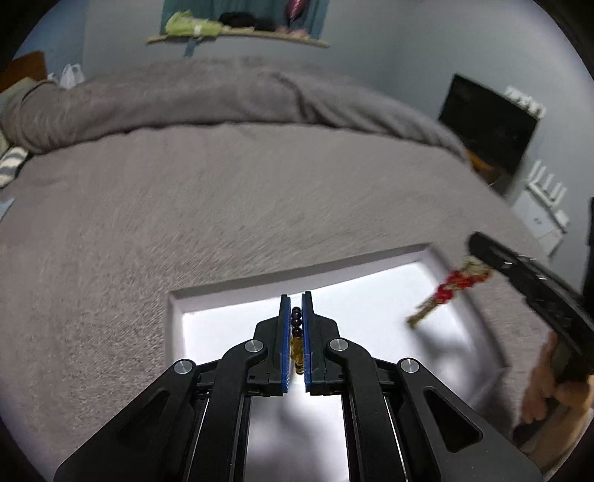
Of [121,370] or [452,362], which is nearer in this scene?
[121,370]

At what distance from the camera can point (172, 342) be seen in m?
0.15

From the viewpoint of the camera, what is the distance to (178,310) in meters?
0.18

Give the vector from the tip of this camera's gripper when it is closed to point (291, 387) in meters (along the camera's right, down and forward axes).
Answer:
(-0.004, 0.080, 0.028)

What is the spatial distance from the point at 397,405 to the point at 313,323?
49 mm

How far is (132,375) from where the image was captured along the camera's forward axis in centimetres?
13.4

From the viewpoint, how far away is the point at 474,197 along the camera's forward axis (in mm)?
473

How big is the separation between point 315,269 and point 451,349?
0.18 meters

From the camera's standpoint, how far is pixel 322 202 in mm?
329

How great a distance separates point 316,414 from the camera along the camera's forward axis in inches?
5.69

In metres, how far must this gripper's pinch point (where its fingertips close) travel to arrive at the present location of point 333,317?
0.09

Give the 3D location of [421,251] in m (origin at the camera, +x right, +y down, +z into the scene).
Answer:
(0.155, 0.007, 0.257)

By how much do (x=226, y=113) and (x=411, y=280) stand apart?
0.54 metres

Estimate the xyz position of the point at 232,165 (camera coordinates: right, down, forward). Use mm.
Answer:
(-110, -137, 363)

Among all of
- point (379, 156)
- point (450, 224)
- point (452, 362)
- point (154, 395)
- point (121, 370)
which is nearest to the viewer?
point (154, 395)

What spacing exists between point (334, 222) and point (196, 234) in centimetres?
17.6

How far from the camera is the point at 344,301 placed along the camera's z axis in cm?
22.1

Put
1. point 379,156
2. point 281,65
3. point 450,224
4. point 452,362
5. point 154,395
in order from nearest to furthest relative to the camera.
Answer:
point 154,395, point 452,362, point 450,224, point 379,156, point 281,65

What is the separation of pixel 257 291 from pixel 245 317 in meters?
0.03

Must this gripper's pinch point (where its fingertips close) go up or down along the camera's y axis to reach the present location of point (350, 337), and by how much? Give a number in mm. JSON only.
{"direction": "down", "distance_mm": 50}

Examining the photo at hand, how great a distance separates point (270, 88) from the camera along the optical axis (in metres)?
0.50

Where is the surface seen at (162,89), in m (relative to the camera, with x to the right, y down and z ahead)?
(-0.361, -0.416, 0.425)

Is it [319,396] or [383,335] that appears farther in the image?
[383,335]

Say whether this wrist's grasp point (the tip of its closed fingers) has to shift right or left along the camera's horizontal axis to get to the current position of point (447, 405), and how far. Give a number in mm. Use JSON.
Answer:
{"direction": "right", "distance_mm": 45}

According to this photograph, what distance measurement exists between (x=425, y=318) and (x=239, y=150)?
1.345 feet

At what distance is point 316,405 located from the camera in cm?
15.0
